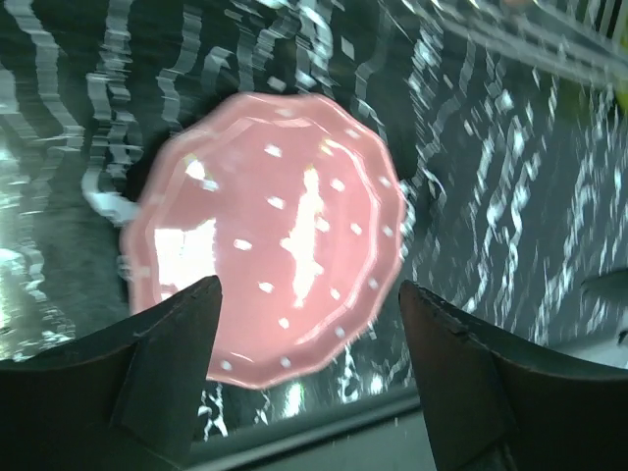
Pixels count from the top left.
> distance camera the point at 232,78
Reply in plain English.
Around 8.9 in.
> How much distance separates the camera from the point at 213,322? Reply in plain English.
That's 5.5 in.
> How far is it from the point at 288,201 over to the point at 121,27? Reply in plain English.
~5.2 in
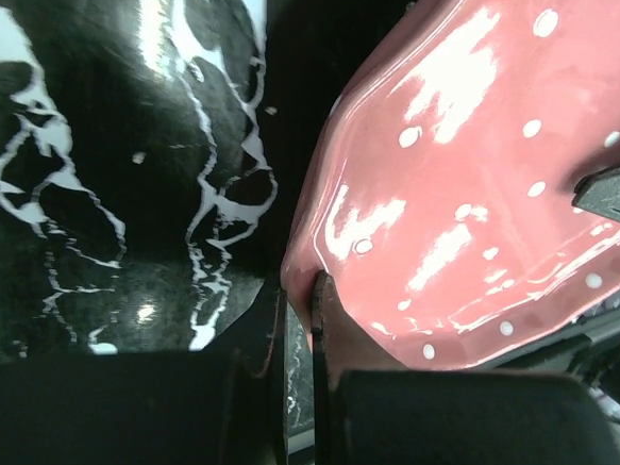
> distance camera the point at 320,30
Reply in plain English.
Around 4.5 in.
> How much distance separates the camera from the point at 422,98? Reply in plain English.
That's 4.9 in.
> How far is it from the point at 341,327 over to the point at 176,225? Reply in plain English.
~2.4 in
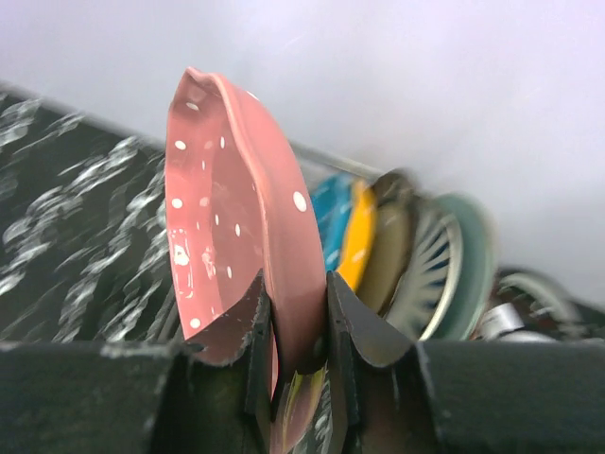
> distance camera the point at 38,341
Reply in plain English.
Around 16.5 in.
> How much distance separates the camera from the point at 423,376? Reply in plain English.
That's 1.5 in.
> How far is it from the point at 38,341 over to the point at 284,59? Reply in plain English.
~16.3 in
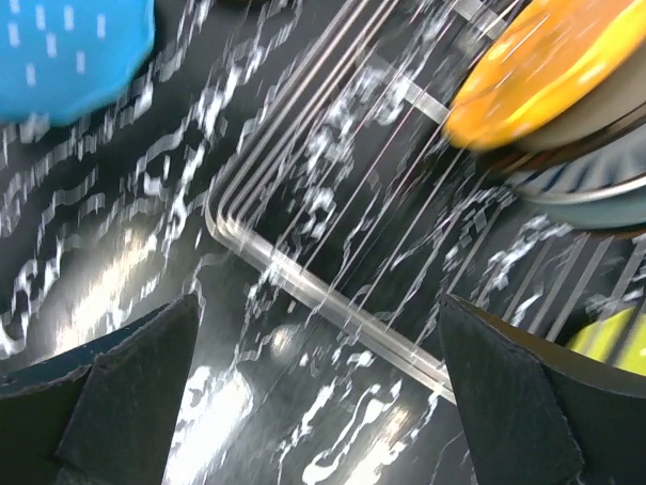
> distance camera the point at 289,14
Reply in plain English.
Around 15.7 in.
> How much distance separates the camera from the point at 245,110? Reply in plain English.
That's 15.1 in.
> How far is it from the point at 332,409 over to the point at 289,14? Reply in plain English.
~14.6 in
